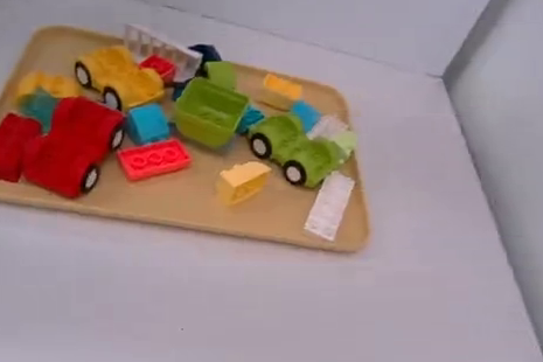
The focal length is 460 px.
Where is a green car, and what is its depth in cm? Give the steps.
Location: (279, 140)
Endpoints: (259, 121), (328, 174)
Size in the image = √((328 − 259)² + (174 − 121)²) = 87 px
True size ≈ 9.4 cm
Depth = focal length × true size / size in the image = 460 × 9.4 / 87 = 49.7 cm
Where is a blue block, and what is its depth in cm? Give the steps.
Location: (147, 123)
Endpoints: (127, 129), (166, 120)
Size in the image = √((166 − 127)² + (129 − 120)²) = 40 px
True size ≈ 3.9 cm
Depth = focal length × true size / size in the image = 460 × 3.9 / 40 = 44.9 cm
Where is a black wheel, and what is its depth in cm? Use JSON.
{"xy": [294, 173], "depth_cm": 48.0}
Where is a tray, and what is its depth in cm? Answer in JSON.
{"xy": [181, 199], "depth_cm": 43.8}
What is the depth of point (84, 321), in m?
0.345
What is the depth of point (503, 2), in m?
0.645
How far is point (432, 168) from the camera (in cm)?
57.9
